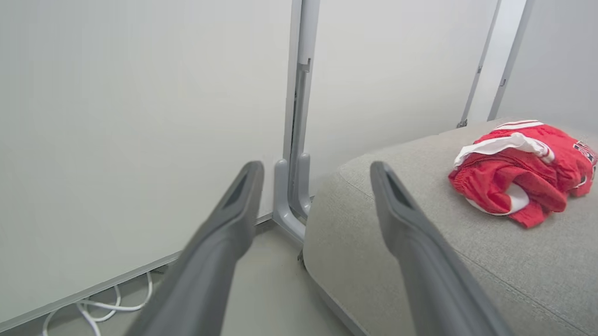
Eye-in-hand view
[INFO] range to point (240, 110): 63 centimetres.
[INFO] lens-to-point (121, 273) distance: 62 centimetres.
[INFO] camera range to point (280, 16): 60 centimetres.
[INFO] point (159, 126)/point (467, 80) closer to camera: Point (159, 126).
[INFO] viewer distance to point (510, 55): 108 centimetres.
